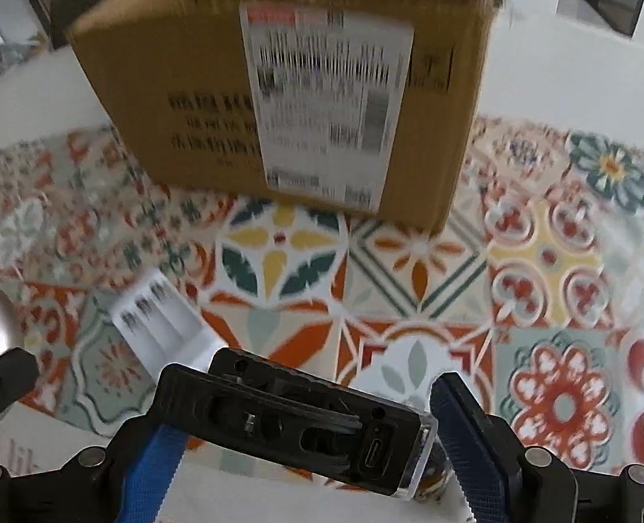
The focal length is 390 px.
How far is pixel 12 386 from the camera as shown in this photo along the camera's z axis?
0.11m

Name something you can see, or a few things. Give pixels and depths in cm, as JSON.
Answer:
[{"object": "white battery charger", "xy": [168, 326], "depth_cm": 22.5}]

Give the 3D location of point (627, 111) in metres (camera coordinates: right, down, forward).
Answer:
(0.344, -0.174, 0.309)

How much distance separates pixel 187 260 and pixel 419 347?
6.49 inches

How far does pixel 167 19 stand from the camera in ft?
0.50

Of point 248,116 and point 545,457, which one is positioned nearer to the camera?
point 545,457

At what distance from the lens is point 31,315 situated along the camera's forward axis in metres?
0.25

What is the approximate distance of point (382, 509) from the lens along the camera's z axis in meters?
0.17

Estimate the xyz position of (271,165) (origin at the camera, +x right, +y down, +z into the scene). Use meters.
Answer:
(-0.031, -0.060, 0.235)

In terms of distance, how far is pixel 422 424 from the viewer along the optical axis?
91 mm

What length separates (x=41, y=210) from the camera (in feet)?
1.02

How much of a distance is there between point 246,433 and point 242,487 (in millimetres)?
125

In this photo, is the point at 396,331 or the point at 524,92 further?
the point at 524,92

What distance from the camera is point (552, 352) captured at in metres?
0.20

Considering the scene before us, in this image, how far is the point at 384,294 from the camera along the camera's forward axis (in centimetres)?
23.2

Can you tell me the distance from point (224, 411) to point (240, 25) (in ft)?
0.52

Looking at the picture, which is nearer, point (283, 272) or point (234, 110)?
point (234, 110)

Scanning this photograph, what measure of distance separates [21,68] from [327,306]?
0.87 m
